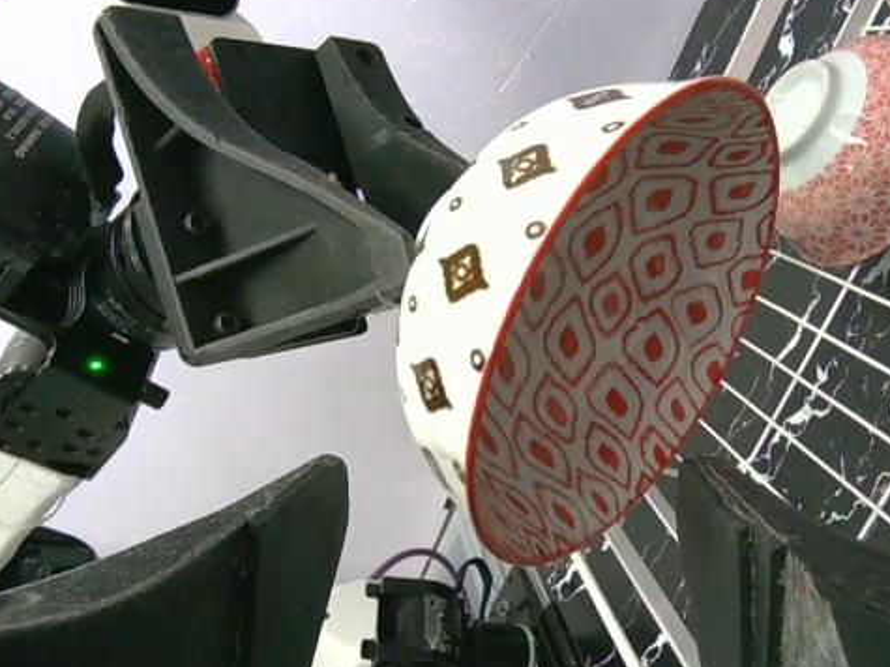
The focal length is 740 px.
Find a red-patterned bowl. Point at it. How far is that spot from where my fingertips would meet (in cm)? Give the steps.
Where the fingertips would meet: at (512, 466), depth ≈ 14.9 cm
Red-patterned bowl: at (877, 115), depth ≈ 32.1 cm
Ahead = object depth − fingertip depth = 32.1 − 14.9 = 17.2 cm
Right of the fingertips ≈ 15.1 cm
Down from the fingertips ≈ -13.4 cm
Distance = √(ahead² + right² + down²) = √(17.2² + 15.1² + (-13.4)²) = 26.5 cm
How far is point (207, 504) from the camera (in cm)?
80.7
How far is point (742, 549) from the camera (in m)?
0.104
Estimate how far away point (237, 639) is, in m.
0.093
